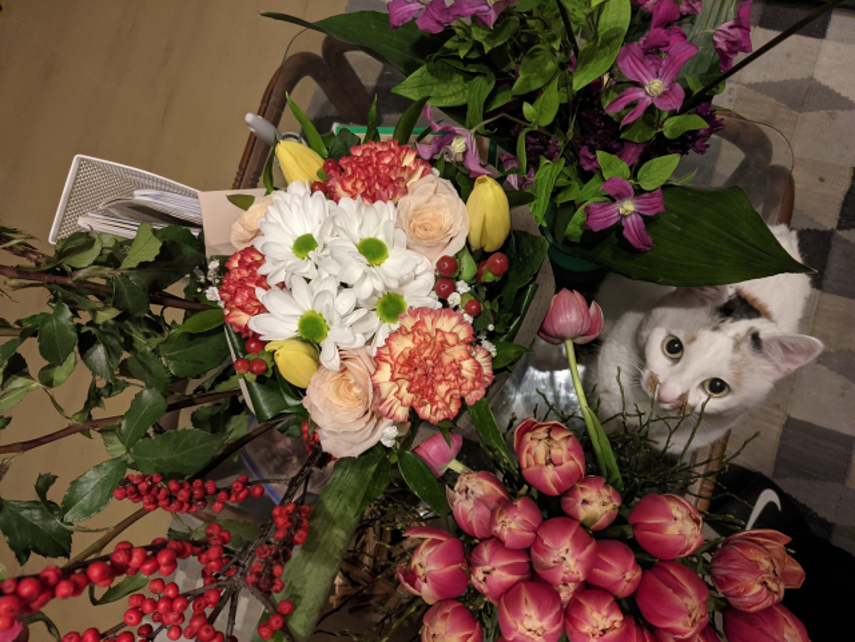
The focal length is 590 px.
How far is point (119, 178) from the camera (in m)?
0.59
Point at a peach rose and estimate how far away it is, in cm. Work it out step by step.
Pixel: (346, 406)
Edge pixels: (344, 350), (348, 455)
Size in the image = sqrt((348 - 344)^2 + (455 - 350)^2) = 105 px
Real size ≈ 6.3 cm
Distance from the camera = focal length * real size / size in the image = 590 * 6.3 / 105 = 35.4 cm
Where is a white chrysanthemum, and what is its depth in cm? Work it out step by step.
Pixel: (311, 316)
Edge pixels: (255, 294), (364, 335)
Size in the image = sqrt((364 - 255)^2 + (335 - 294)^2) = 116 px
Real size ≈ 6.7 cm
Distance from the camera = focal length * real size / size in the image = 590 * 6.7 / 116 = 34.1 cm
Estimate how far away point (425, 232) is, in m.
0.35
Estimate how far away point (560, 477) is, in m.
0.35
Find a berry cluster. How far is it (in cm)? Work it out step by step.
Pixel: (183, 493)
Edge pixels: (112, 491), (263, 493)
Size in the image = sqrt((263 - 112)^2 + (493 - 491)^2) = 151 px
Real size ≈ 9.9 cm
Distance from the camera = focal length * real size / size in the image = 590 * 9.9 / 151 = 38.7 cm
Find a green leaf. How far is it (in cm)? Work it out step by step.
Pixel: (696, 243)
Edge pixels: (565, 248), (806, 267)
Size in the image = sqrt((806 - 565)^2 + (267 - 248)^2) = 242 px
Real size ≈ 16.9 cm
Distance from the camera = focal length * real size / size in the image = 590 * 16.9 / 242 = 41.2 cm
